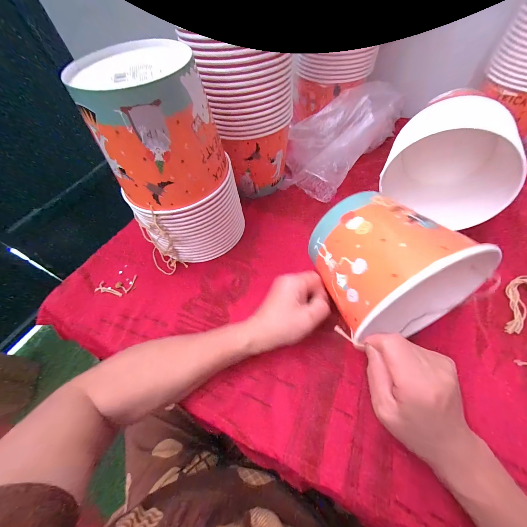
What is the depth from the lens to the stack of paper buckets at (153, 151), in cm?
33.5
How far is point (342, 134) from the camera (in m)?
0.412
